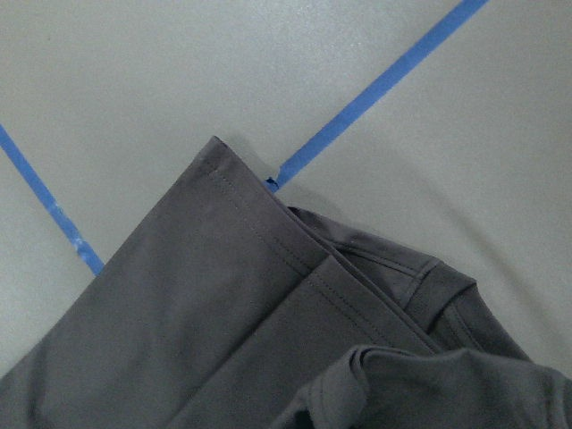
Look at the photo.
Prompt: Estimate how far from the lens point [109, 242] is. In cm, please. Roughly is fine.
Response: 28 cm

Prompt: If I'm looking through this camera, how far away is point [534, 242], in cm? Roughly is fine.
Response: 22 cm

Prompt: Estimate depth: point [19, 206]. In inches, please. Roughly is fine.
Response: 12 in

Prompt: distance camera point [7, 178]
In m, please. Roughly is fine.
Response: 0.30 m

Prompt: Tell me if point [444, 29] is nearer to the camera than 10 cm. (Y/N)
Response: N

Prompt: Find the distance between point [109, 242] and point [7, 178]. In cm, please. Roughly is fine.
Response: 10 cm

